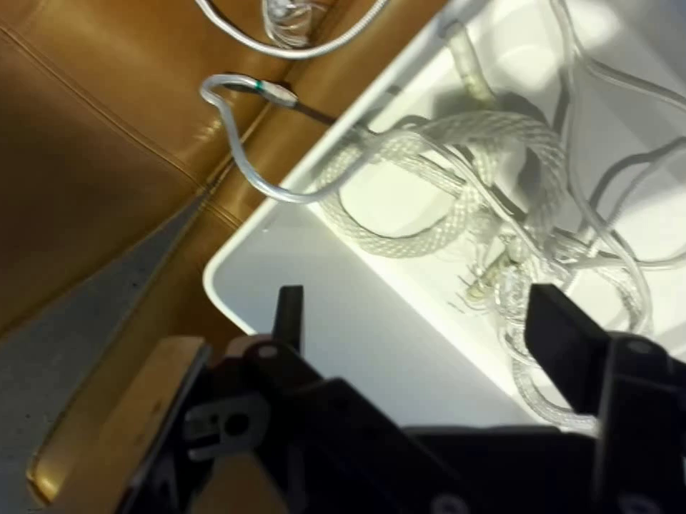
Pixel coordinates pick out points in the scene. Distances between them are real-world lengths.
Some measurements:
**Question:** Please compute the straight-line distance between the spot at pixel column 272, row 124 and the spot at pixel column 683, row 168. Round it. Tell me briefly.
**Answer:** I get 31 cm.

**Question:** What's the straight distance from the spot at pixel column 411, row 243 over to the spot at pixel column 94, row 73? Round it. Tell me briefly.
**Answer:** Approximately 31 cm.

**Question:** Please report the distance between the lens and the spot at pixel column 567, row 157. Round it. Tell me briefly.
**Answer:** That's 39 cm.

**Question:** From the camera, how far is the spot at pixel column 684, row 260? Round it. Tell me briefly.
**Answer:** Roughly 41 cm.

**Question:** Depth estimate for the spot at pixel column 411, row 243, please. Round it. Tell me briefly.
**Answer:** It's roughly 46 cm from the lens.

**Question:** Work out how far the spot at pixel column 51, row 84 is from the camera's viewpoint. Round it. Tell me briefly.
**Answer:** Somewhere near 44 cm.

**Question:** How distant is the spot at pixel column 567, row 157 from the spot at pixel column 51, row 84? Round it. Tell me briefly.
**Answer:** Looks like 42 cm.

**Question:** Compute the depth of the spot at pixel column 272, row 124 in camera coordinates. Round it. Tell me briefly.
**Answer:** 43 cm.

